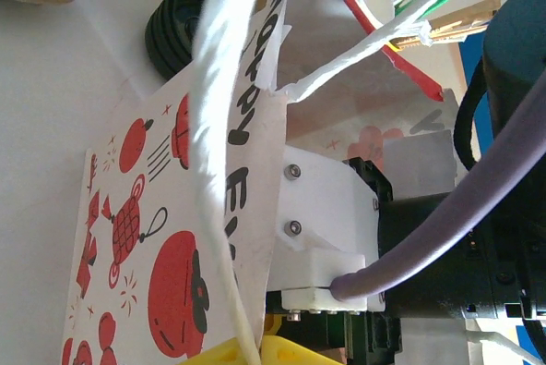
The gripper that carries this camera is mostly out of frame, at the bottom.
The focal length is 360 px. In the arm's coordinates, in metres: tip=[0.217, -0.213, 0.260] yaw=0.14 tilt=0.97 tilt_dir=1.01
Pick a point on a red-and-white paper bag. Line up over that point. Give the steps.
Red-and-white paper bag: pixel (141, 278)
Where the gripper would land: (35, 326)
Offset right in the picture ≈ 0.012 m
Offset up in the picture ≈ 0.027 m
Picture right, in the arm's axes = (cos(yaw), sin(yaw)) = (cos(0.14), sin(0.14)) = (0.990, 0.140)
Picture up, in the arm's axes = (-sin(yaw), cos(yaw)) = (-0.140, 0.990)
Move = offset right × picture right + offset up × picture up = 0.012 × (0.990, 0.140) + 0.027 × (-0.140, 0.990) = (0.008, 0.028) m
Goal = tip + move = (0.217, -0.213) + (0.008, 0.028) = (0.225, -0.185) m
Length of the move = √(0.008² + 0.028²) = 0.029 m
Lined up before moving (within 0.02 m)? 0.029 ≥ 0.02, so no
